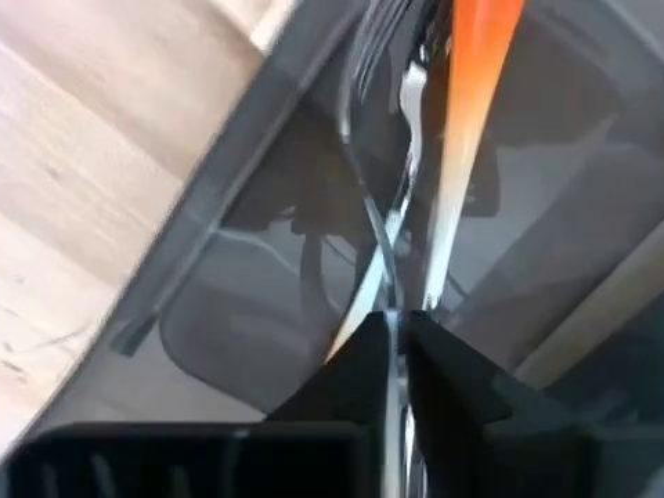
Estimate the camera's range to the surface at (347, 356). (in cm) Leave out the unit.
=> 8.0
Looking at this photo, what's the depth of the surface at (624, 274), in cm? Leave out the unit.
=> 15.8
Would you say the surface at (360, 368) or the surface at (64, 414) is farther from the camera?
=> surface at (64, 414)
what is distance of the surface at (47, 278) to the camera
(in cm) Leave out the unit.
=> 15.7
Work out how far the surface at (111, 241) is from the camera's viewpoint. (in cm) Leave out the unit.
=> 15.3
Kindly provide the distance between the surface at (64, 414) and the surface at (47, 278). (in cm) Leave out the unit.
=> 5.8
what is distance between the surface at (111, 241) and the surface at (364, 298)
(in cm) Leave out the unit.
=> 8.8
